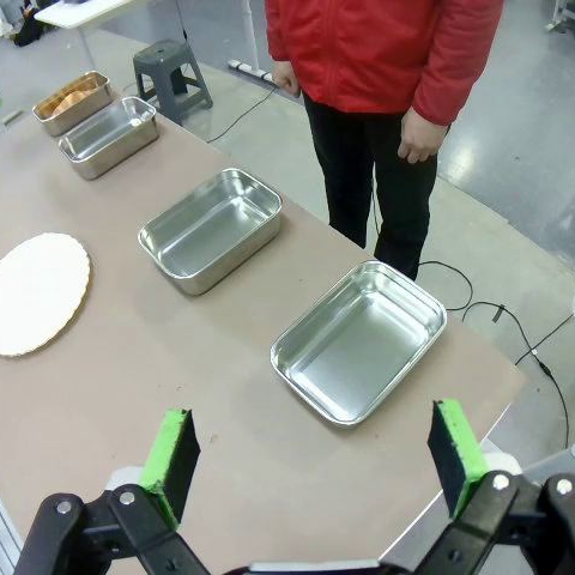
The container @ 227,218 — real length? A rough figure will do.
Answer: The longest side of the container @ 227,218 is approximately 19 centimeters.
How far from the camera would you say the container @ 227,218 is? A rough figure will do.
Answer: From the look of it, the container @ 227,218 is 64 centimeters from the camera.
